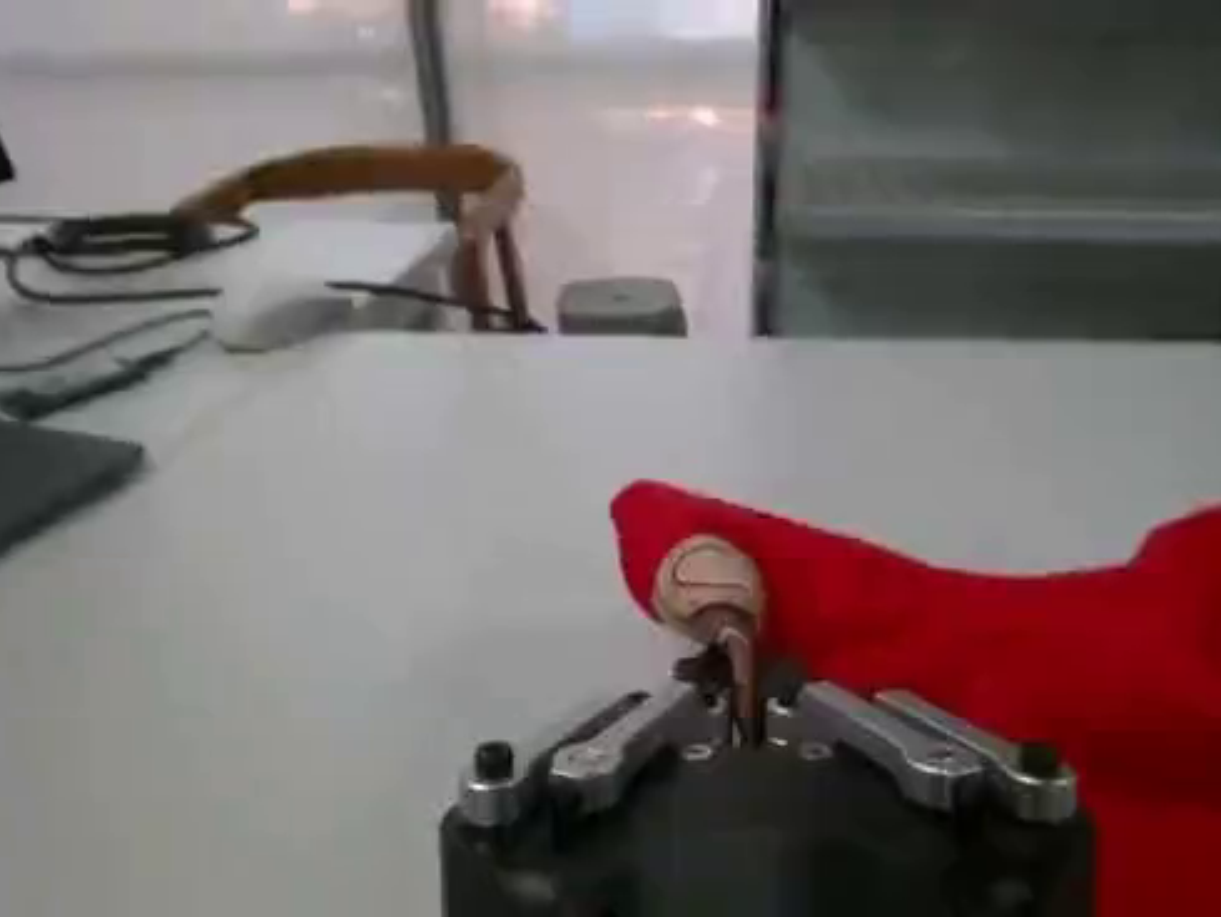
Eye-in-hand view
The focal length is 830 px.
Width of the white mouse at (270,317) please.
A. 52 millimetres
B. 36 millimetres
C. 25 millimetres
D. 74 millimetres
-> A. 52 millimetres
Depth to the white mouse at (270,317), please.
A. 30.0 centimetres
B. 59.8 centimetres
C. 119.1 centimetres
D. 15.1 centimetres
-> B. 59.8 centimetres
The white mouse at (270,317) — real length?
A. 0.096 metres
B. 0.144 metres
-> A. 0.096 metres
